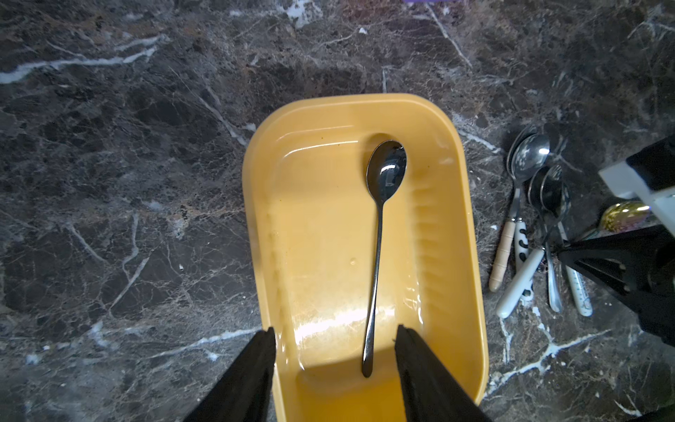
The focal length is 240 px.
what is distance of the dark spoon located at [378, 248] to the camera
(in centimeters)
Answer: 23 cm.
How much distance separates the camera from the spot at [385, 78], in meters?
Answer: 0.24 m.
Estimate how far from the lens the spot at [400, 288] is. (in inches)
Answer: 9 in.
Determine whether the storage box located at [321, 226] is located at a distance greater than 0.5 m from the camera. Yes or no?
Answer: No.
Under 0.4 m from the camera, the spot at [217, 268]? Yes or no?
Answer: Yes.
